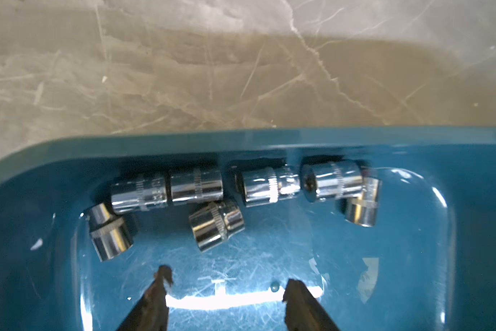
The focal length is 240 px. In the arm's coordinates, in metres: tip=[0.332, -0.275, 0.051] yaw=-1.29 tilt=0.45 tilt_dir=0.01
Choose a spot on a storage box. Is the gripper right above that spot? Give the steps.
Storage box: at (494, 209)
Where the gripper would land: (214, 251)
Offset right in the image ~ 0.147 m
Offset up in the image ~ 0.022 m
Image right, in the arm's axes = (cos(yaw), sin(yaw)) = (cos(-1.29), sin(-1.29)) = (0.277, -0.961)
Image up, in the arm's axes = (-sin(yaw), cos(yaw)) = (0.961, 0.277)
Move = offset right * image right + offset up * image up = 0.147 * (0.277, -0.961) + 0.022 * (0.961, 0.277) = (0.062, -0.135) m
Goal = tip + move = (0.332, -0.275) + (0.062, -0.135) = (0.394, -0.410) m
Length of the move = sqrt(0.062**2 + (-0.135)**2) = 0.149 m
Lined up (within 0.02 m)? 0.149 >= 0.02, so no
